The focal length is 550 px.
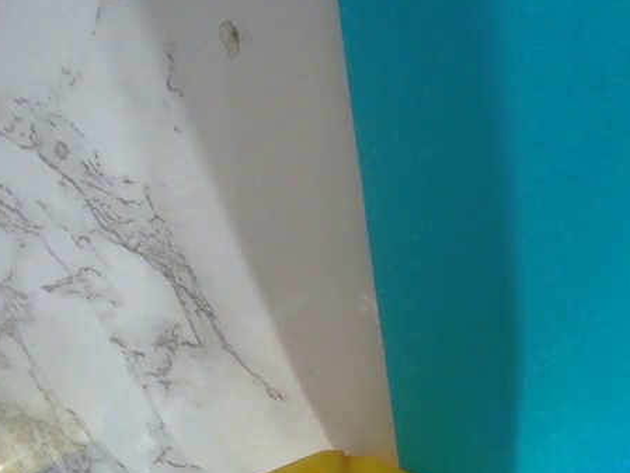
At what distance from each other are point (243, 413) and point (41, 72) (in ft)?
0.270

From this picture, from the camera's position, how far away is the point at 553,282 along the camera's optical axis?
0.214 ft

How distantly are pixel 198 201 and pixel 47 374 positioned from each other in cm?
9.2

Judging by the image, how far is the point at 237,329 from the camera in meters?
0.102

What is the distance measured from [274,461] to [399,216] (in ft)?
0.190

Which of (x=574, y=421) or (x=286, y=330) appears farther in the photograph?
(x=286, y=330)

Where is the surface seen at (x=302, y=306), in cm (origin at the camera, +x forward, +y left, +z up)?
(9.0, 0.2, -1.2)

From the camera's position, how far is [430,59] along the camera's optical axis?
0.221ft

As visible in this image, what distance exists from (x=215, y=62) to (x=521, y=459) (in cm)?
7.5

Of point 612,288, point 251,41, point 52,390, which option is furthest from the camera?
point 52,390

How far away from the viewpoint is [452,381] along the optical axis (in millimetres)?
77

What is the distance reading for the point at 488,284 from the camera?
70mm

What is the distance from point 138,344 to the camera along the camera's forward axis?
0.124m

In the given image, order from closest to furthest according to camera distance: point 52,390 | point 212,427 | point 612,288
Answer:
point 612,288, point 212,427, point 52,390

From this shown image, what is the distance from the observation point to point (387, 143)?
0.074 m

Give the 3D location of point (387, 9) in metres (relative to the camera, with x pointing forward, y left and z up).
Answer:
(0.069, -0.009, 0.028)

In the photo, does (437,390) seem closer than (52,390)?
Yes

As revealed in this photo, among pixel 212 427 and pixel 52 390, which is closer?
pixel 212 427

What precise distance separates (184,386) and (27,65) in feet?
0.251

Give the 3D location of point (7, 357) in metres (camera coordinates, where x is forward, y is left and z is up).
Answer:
(0.172, 0.095, -0.037)

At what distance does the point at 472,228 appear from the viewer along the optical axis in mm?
70

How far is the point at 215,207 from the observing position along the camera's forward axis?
0.097 metres
